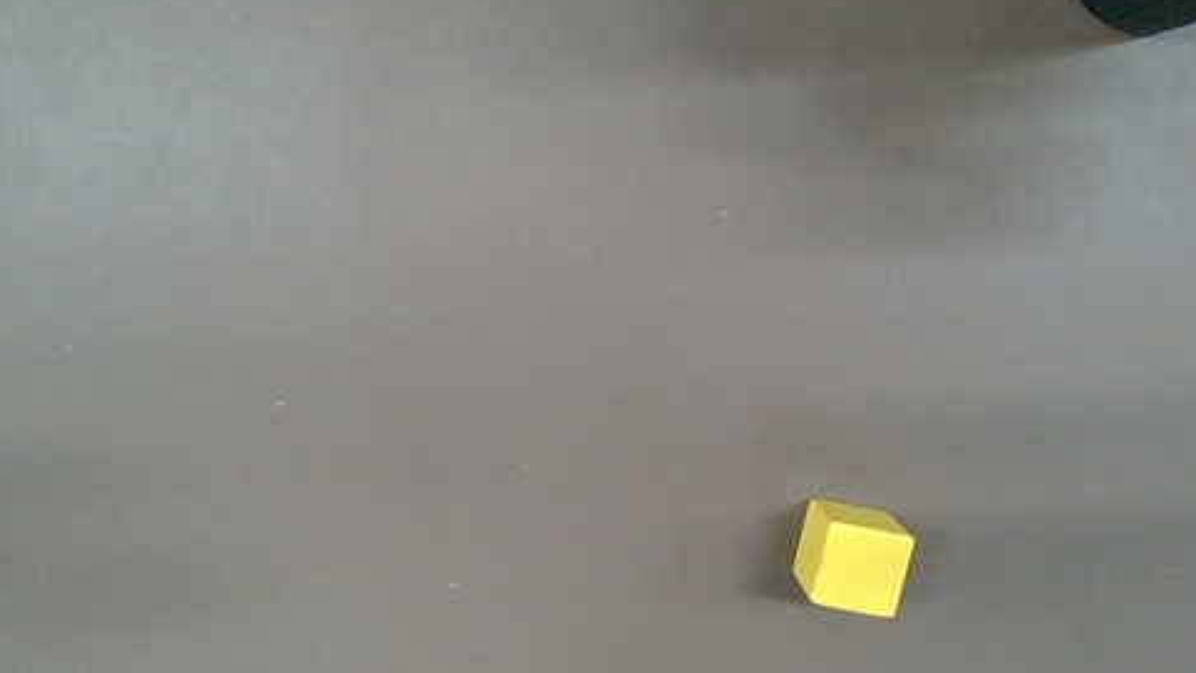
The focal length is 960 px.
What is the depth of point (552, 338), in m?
0.562
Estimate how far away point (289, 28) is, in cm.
53.6
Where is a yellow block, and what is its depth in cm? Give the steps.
Pixel: (854, 552)
Opposite edges: (800, 545), (904, 571)
Size in the image = √((904 − 800)² + (571 − 545)²) = 107 px
True size ≈ 5.8 cm
Depth = focal length × true size ÷ size in the image = 960 × 5.8 ÷ 107 = 52.0 cm
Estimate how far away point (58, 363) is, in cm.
57.3
